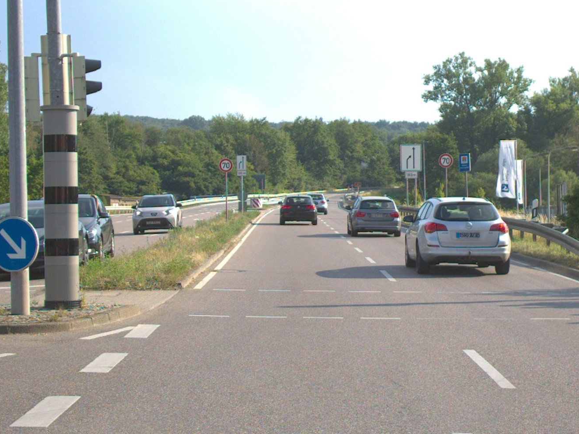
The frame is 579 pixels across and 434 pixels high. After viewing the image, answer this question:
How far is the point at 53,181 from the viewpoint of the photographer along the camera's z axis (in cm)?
1690

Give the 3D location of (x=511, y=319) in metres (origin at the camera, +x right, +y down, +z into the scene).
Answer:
(2.71, 1.24, 18.33)

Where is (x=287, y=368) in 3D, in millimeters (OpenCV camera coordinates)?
(-16, 1320, 13234)

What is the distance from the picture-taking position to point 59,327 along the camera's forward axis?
1615cm

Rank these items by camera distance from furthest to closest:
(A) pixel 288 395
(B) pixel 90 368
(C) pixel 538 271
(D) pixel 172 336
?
(C) pixel 538 271, (D) pixel 172 336, (B) pixel 90 368, (A) pixel 288 395

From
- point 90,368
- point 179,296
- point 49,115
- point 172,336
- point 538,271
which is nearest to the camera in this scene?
point 90,368

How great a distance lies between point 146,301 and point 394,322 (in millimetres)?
3981

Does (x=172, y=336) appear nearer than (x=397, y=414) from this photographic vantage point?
No

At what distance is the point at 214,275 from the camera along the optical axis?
86.9 ft

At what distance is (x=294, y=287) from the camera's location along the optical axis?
24.0 metres

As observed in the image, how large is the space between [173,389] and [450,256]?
16.5 metres

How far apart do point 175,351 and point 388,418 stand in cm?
448

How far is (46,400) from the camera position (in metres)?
11.1

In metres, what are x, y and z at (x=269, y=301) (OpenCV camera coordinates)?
(-0.28, 1.17, 20.98)

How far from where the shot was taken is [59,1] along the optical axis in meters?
18.8

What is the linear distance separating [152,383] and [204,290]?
10.9 metres

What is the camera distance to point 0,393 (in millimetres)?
11482

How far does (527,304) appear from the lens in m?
20.8

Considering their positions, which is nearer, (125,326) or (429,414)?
(429,414)

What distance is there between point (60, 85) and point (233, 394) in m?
8.59

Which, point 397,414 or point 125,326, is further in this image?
point 125,326

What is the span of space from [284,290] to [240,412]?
41.4 ft

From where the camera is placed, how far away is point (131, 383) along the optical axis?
12122 mm
